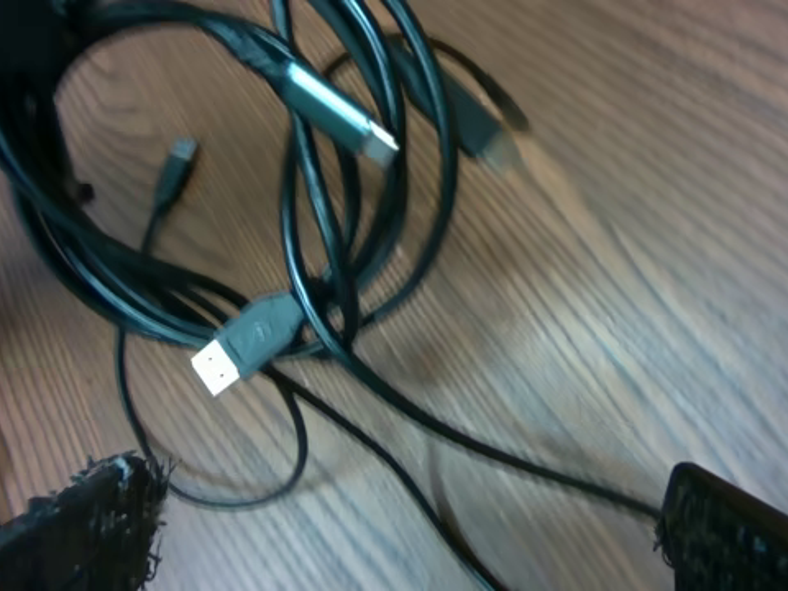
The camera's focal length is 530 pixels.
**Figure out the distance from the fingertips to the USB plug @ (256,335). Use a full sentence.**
Right now, the USB plug @ (256,335) is 0.076 meters from the gripper tips.

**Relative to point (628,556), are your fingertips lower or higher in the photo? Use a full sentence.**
In the photo, the fingertips appear higher than point (628,556).

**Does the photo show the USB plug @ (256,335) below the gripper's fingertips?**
No.

